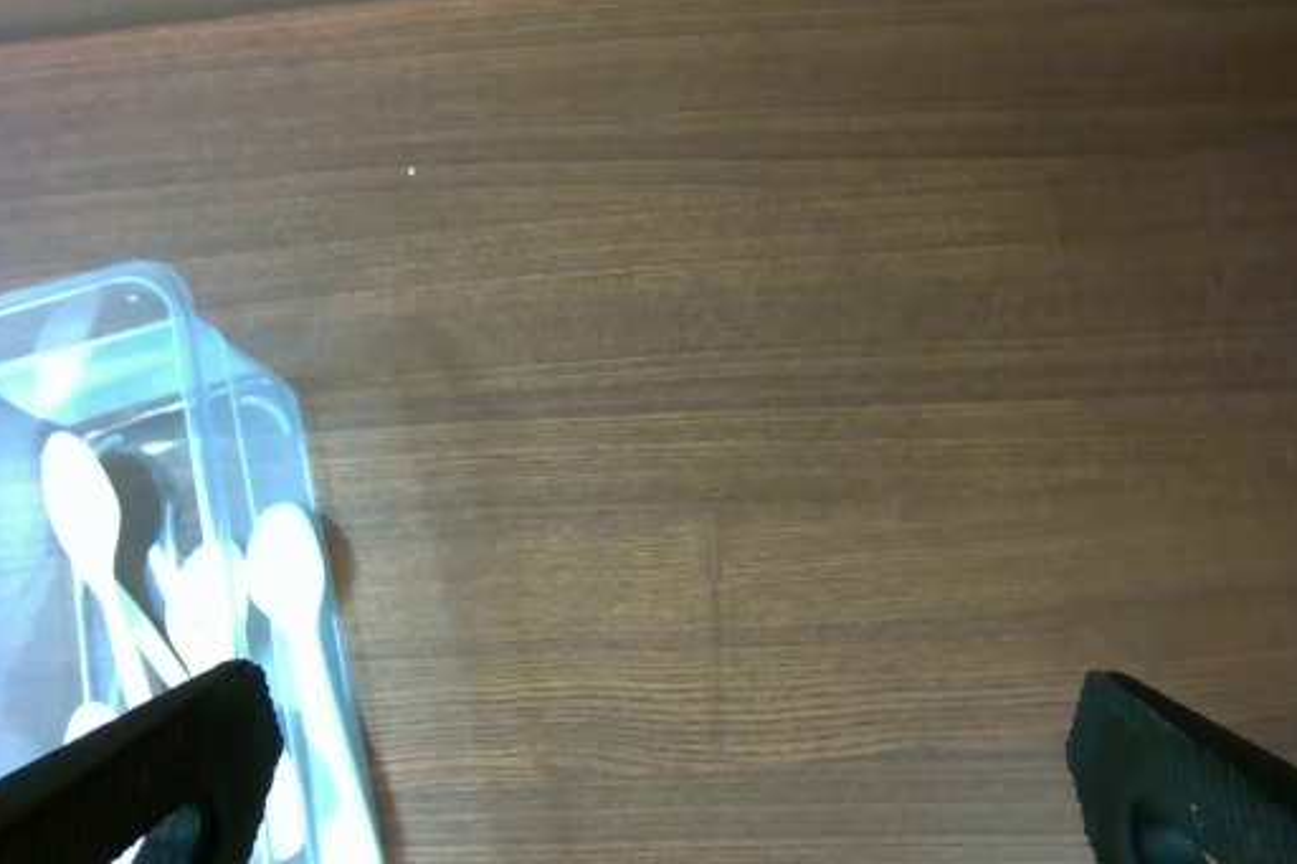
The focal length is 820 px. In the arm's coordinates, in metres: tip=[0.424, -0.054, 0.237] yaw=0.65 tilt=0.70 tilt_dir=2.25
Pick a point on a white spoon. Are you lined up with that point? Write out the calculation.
White spoon: pixel (282, 551)
Going straight down, the gripper lands at: (685, 656)
Offset right in the picture ≈ -0.168 m
Offset up in the picture ≈ 0.040 m
Picture right, in the arm's axes = (cos(yaw), sin(yaw)) = (cos(0.65), sin(0.65)) = (0.796, 0.605)
Picture up, in the arm's axes = (-sin(yaw), cos(yaw)) = (-0.605, 0.796)
Move = offset right * picture right + offset up * picture up = -0.168 * (0.796, 0.605) + 0.040 * (-0.605, 0.796) = (-0.158, -0.070) m
Goal = tip + move = (0.424, -0.054) + (-0.158, -0.070) = (0.266, -0.124) m
Distance to move = sqrt((-0.158)^2 + (-0.070)^2) = 0.173 m
Lined up (within 0.02 m)? 0.173 >= 0.02, so no
